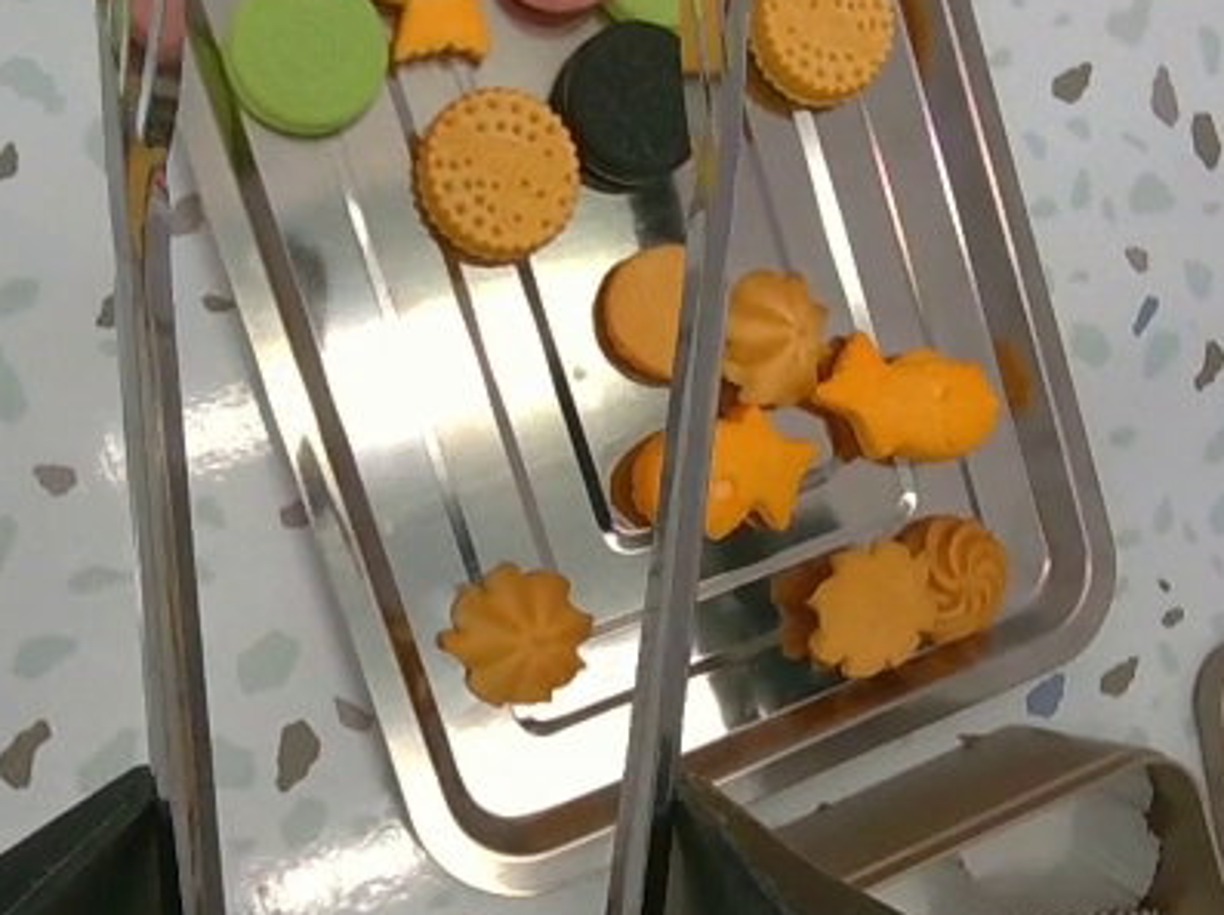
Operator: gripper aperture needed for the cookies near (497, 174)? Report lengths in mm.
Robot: About 48 mm, judging by the image.
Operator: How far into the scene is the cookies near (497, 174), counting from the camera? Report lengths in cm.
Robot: The cookies near (497, 174) sits about 34.4 cm away.
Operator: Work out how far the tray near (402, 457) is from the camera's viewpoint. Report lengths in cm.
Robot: The tray near (402, 457) sits about 35.0 cm away.
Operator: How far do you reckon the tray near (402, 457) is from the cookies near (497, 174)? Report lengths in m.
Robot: My estimate is 0.085 m.
